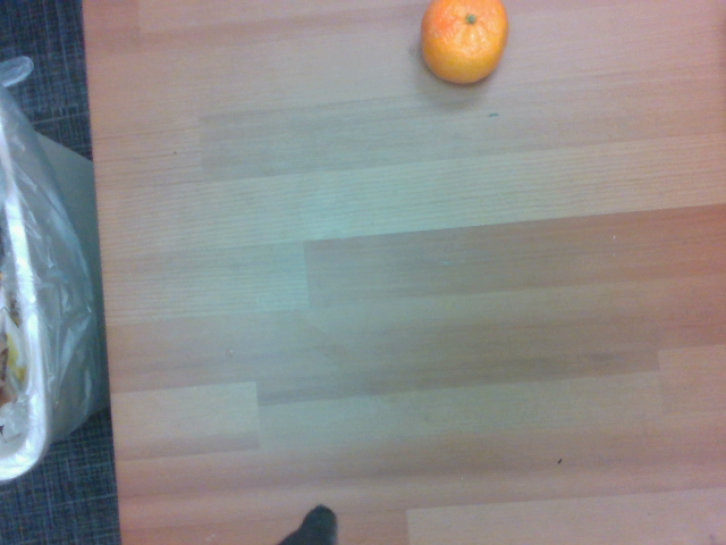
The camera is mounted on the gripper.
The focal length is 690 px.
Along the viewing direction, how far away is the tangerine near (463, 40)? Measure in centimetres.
Close to 39.1 centimeters.
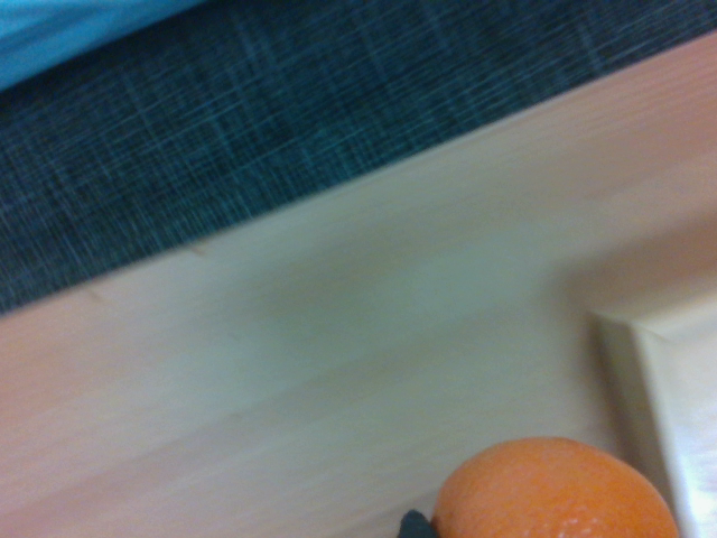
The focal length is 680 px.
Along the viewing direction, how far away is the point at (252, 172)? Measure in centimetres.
Close to 68.9 centimeters.
